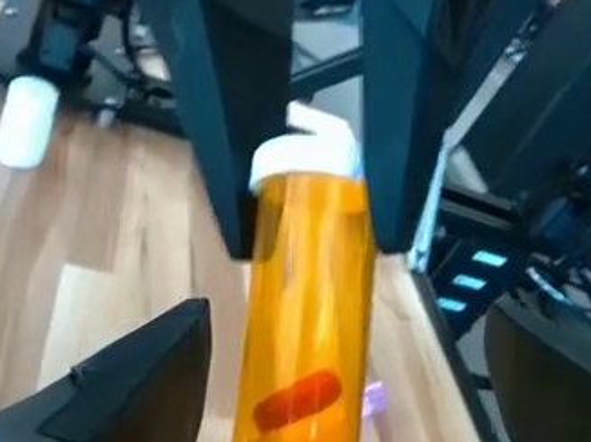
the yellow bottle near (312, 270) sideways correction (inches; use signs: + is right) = -0.4
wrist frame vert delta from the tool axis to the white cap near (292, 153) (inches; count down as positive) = -1.3
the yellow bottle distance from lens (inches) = 3.8
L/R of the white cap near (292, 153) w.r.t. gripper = left
